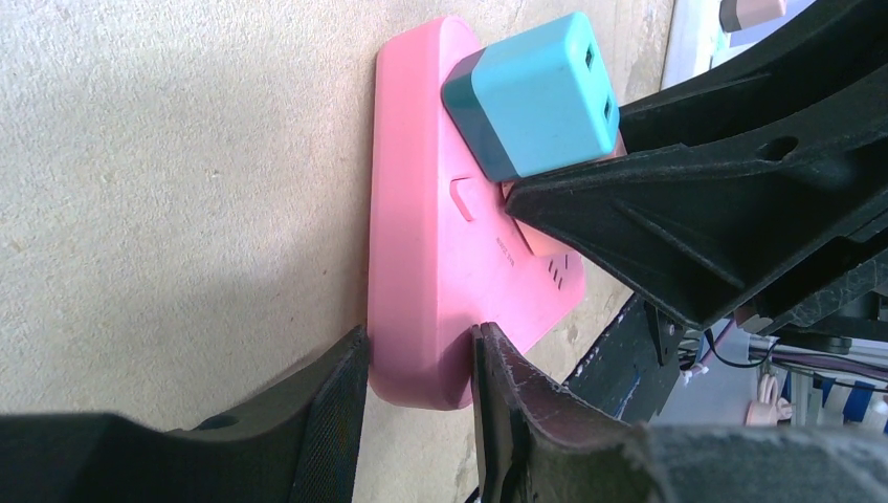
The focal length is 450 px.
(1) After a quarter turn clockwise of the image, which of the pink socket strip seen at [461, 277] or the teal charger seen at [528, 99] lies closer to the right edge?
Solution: the teal charger
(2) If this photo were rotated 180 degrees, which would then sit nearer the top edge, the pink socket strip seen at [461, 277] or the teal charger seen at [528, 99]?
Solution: the pink socket strip
